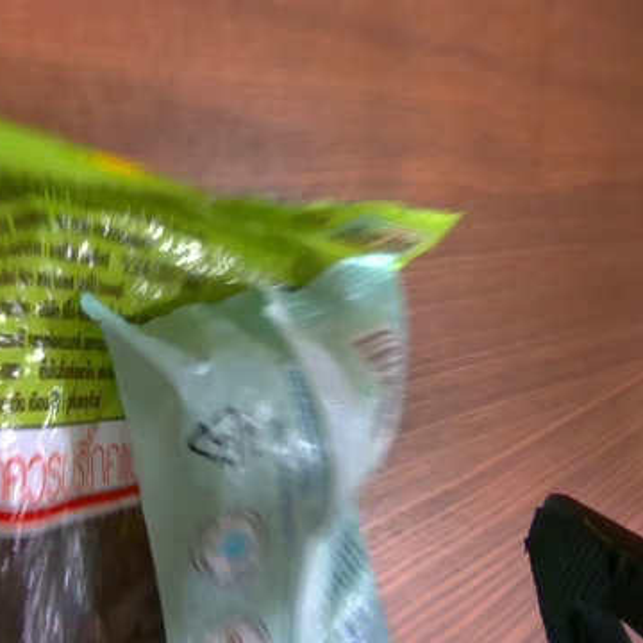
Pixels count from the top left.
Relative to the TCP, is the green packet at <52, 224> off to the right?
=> no
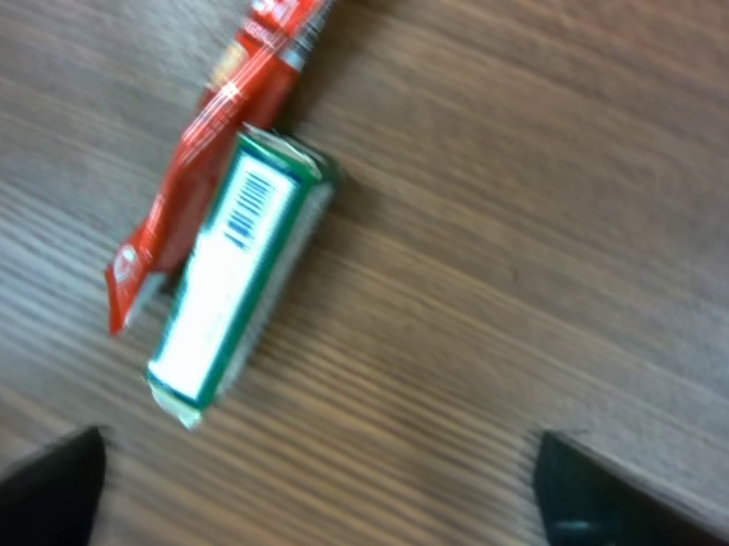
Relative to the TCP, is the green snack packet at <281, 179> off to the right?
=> no
